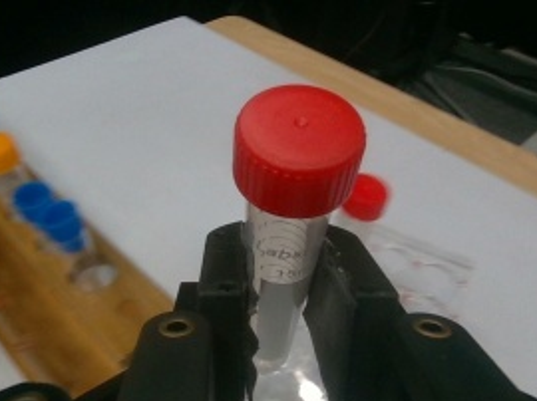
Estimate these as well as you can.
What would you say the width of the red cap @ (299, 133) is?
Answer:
1.6 cm
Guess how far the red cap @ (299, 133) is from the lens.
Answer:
5.4 cm
